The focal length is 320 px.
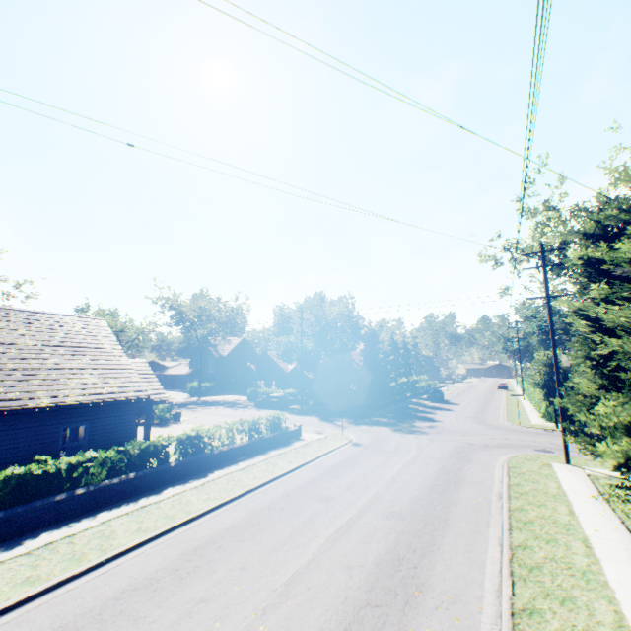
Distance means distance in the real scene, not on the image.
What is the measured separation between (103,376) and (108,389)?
0.98 m

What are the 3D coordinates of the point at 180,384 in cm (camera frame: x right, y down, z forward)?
(-2909, 1481, 6819)

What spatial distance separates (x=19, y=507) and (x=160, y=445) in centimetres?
477

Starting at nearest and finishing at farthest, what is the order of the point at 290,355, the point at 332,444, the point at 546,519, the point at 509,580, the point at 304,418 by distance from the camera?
the point at 509,580 < the point at 546,519 < the point at 332,444 < the point at 304,418 < the point at 290,355

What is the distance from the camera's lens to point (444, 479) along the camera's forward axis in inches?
552

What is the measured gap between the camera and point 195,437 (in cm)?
1545

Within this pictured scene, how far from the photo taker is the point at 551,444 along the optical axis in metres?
20.4

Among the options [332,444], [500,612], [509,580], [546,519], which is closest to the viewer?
[500,612]

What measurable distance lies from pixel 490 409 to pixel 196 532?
36515 millimetres

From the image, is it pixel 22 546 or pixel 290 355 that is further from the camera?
pixel 290 355

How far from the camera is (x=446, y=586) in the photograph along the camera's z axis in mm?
7238

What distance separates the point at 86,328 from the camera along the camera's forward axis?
691 inches

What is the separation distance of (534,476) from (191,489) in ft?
48.7

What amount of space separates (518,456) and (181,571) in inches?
676

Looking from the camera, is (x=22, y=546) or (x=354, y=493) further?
(x=354, y=493)

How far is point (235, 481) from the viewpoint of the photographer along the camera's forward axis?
532 inches

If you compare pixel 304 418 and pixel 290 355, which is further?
pixel 290 355

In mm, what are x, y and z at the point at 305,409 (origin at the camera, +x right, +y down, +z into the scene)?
(-1189, 10818, 36250)

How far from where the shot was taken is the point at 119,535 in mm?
9188

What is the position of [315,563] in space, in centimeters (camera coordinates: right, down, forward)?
(-1, 633, 805)

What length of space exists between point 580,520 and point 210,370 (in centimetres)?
7005

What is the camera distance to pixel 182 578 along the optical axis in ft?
24.6

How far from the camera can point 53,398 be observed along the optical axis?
1272 centimetres
